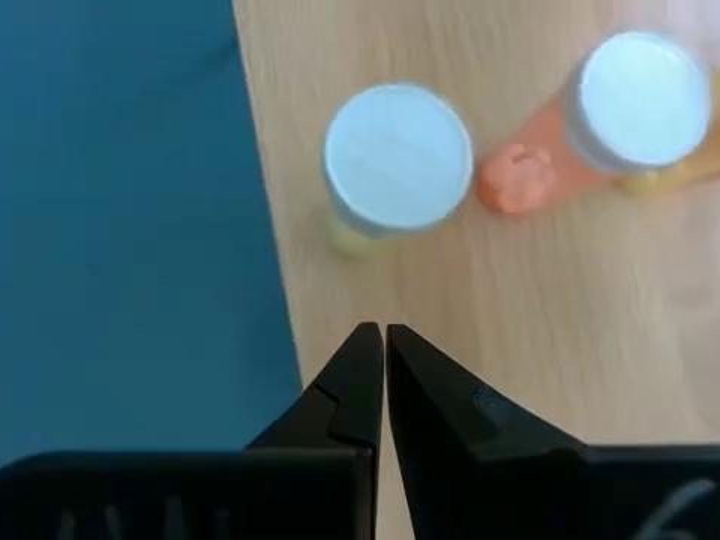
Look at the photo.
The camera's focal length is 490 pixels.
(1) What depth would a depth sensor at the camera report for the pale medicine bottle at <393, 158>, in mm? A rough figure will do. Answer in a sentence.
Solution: It's 87 mm away.
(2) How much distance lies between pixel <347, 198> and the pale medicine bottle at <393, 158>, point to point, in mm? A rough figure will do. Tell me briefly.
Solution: 11 mm
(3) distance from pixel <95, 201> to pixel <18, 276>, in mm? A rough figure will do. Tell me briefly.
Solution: Looks like 60 mm.
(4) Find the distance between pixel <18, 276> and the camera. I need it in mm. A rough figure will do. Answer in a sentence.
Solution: Pixel <18, 276> sits about 271 mm away.
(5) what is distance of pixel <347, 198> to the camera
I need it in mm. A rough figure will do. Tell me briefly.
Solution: Close to 85 mm.
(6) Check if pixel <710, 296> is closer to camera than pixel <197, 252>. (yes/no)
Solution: Yes
